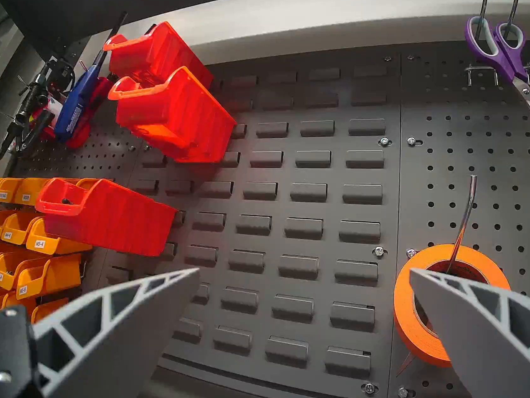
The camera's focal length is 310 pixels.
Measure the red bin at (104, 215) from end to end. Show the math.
Actual span ≈ 17.7 cm
Endpoints: (38, 196), (169, 230)
Span in the image = sqrt((169 - 38)^2 + (230 - 196)^2) = 135 px
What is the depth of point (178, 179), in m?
0.494
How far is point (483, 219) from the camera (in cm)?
34.8
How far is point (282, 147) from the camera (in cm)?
46.2
